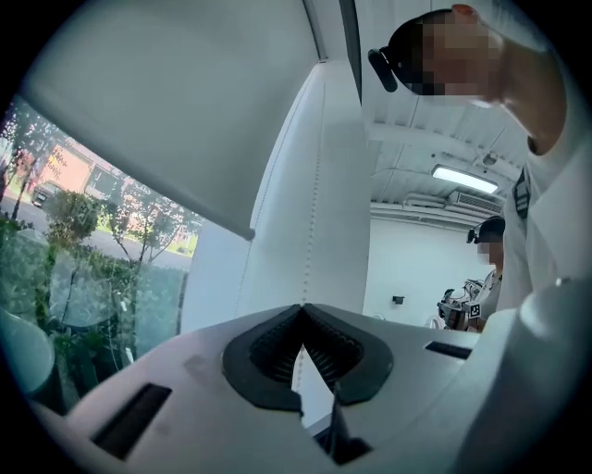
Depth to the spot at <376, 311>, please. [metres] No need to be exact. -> 2.0 m
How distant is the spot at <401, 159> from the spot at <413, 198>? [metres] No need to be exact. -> 0.9 m
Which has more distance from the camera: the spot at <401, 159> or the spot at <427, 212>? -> the spot at <427, 212>
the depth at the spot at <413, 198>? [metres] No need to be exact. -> 2.1 m
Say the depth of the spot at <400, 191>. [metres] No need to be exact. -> 2.1 m
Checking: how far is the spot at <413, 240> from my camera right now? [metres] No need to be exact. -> 2.2 m
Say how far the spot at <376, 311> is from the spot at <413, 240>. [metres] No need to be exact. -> 1.5 m
